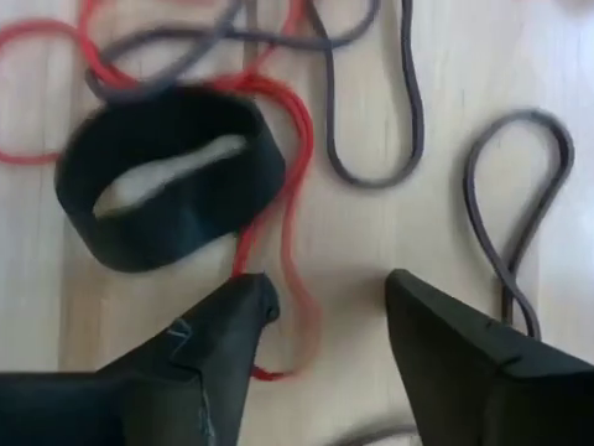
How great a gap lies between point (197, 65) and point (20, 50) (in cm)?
4.3

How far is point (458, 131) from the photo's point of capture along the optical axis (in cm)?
11.2

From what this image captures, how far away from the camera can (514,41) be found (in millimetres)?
114

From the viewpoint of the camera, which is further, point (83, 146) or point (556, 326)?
point (556, 326)

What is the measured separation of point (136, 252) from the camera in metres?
0.09

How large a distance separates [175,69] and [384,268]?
0.07 m

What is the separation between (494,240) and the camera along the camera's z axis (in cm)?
11.3

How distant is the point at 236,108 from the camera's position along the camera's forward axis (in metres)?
0.09

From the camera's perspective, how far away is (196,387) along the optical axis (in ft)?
0.18

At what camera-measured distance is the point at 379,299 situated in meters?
0.11

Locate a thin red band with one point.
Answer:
(303, 139)

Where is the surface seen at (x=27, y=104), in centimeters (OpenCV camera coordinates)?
(-6.6, -2.9, 9.6)

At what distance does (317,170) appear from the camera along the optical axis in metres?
0.10

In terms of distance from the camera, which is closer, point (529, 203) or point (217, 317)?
point (217, 317)

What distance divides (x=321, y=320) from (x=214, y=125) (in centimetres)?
5.5

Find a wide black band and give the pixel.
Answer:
(171, 175)

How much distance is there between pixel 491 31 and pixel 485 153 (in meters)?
0.03

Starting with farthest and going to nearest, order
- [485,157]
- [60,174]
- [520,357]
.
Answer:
[485,157] > [60,174] > [520,357]

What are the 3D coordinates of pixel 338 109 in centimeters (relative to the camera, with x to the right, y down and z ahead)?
(1.1, -3.0, 10.5)
